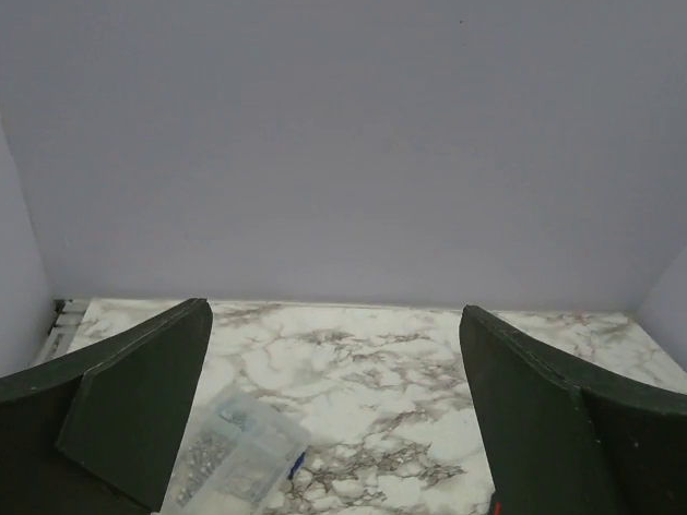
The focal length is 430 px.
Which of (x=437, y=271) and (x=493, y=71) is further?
(x=437, y=271)

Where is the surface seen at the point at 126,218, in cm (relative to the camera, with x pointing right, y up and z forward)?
(-32.8, 5.8, 64.6)

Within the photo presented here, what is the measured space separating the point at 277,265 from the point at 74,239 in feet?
1.027

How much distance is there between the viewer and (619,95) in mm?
645

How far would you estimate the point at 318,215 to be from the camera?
69.2cm

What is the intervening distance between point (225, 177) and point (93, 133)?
0.176 m

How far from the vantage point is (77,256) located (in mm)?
671

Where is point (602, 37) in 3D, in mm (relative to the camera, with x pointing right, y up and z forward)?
(361, 307, 589)

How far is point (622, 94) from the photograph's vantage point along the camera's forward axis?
0.644 meters

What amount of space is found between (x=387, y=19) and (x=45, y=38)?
404 mm

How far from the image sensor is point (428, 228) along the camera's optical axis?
74.3 centimetres

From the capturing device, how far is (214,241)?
693 millimetres

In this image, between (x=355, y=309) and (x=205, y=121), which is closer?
(x=205, y=121)

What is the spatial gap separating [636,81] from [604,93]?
0.049 meters

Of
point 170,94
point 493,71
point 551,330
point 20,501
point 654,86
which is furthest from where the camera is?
point 551,330

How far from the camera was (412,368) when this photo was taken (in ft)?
2.326

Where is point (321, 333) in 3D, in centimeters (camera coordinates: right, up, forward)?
(-3.8, -13.1, 73.7)

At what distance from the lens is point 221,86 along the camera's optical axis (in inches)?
21.85

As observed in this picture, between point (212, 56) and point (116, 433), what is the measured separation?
21.27 inches

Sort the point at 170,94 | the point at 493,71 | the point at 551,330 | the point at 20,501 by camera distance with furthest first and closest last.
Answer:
the point at 551,330 > the point at 493,71 > the point at 170,94 > the point at 20,501

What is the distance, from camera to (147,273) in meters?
0.710

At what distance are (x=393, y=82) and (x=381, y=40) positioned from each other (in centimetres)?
5.6

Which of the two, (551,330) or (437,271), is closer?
(437,271)
